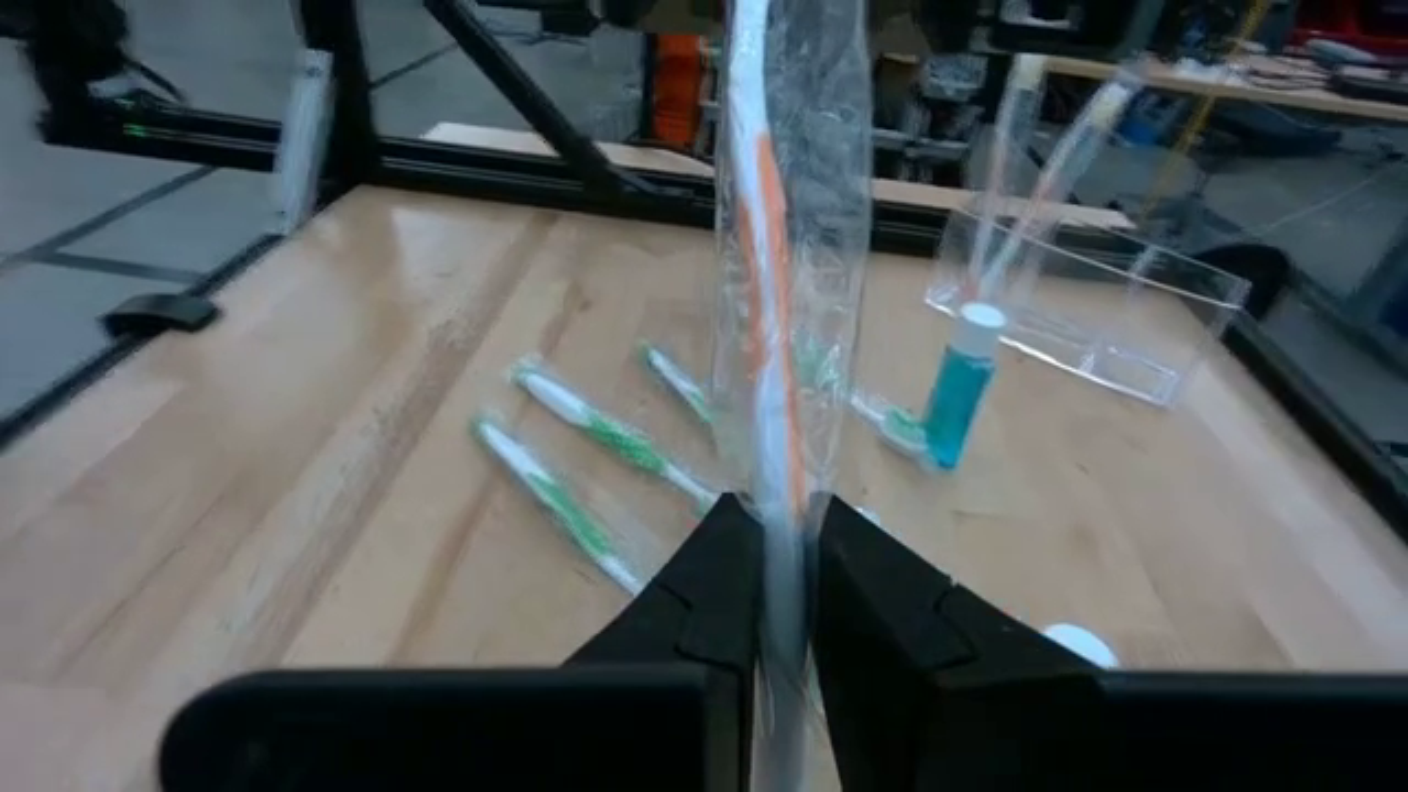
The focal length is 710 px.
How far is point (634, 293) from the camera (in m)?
0.513
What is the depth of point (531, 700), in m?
0.034
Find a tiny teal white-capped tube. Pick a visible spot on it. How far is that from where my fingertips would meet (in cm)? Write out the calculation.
Where the fingertips would meet: pixel (777, 519), depth ≈ 10.9 cm
Tiny teal white-capped tube: pixel (971, 355), depth ≈ 35.7 cm
Forward = object depth - fingertip depth = 35.7 - 10.9 = 24.8 cm
Right of the fingertips ≈ 12.2 cm
Down from the fingertips ≈ -4.0 cm
Total distance = √(forward² + right² + down²) = √(24.8² + 12.2² + (-4.0)²) = 27.9 cm
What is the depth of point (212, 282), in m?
0.464
